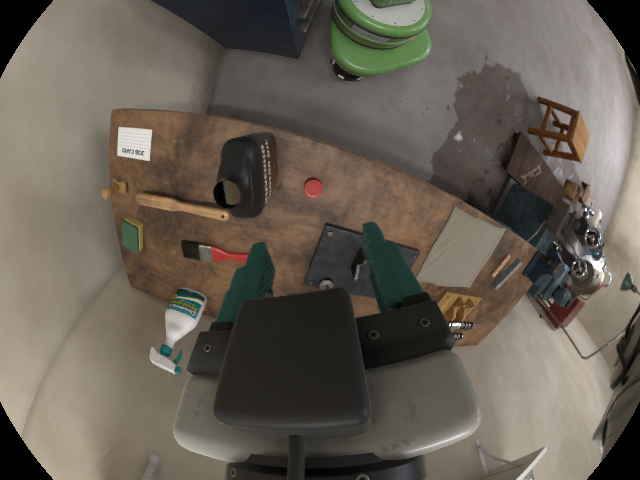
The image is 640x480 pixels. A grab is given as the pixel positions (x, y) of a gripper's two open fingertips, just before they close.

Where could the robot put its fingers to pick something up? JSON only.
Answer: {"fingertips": [[298, 186], [327, 186]]}

